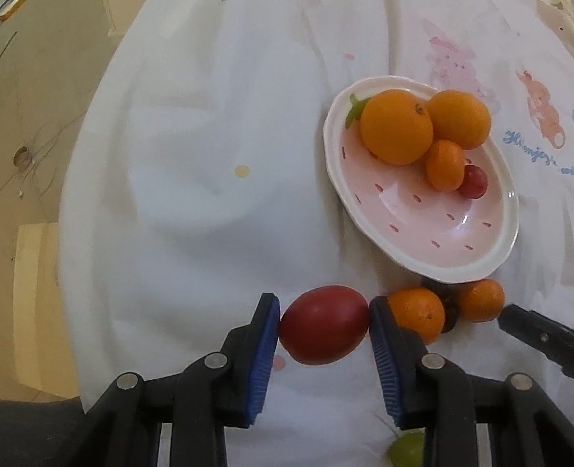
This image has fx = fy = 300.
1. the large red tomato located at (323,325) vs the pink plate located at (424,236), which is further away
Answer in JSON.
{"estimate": "pink plate"}
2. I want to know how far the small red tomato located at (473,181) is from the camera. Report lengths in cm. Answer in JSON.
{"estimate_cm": 22.9}
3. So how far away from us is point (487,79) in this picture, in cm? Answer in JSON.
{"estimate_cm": 29.8}
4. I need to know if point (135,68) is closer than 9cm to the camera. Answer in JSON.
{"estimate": false}
